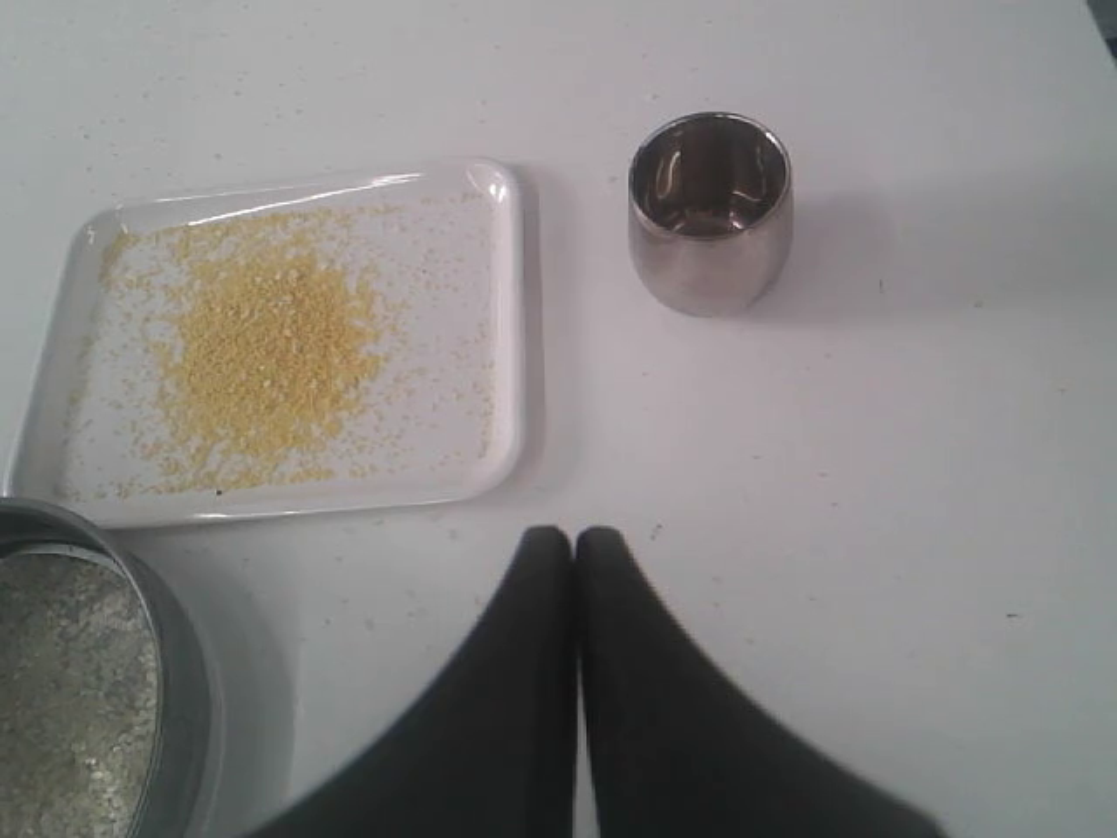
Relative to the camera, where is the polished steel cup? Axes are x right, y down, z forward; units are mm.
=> (73, -101, 409)
